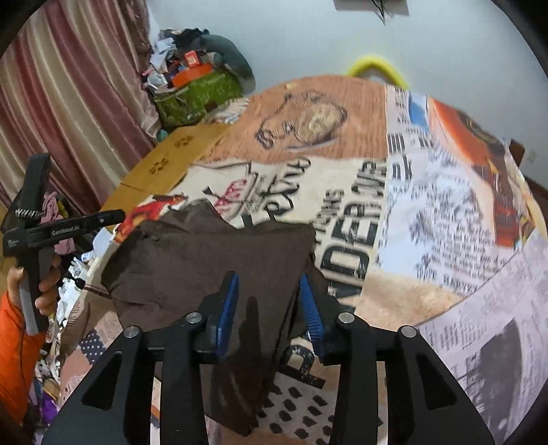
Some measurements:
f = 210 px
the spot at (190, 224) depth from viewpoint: 9.5 inches
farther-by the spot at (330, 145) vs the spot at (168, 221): 4.4 inches
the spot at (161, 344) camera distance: 2.6 inches
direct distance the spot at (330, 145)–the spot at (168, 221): 12.3 inches
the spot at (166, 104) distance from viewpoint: 49.4 inches
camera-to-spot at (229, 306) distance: 3.5 inches
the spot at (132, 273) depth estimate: 8.8 inches
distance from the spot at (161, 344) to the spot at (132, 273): 7.9 inches
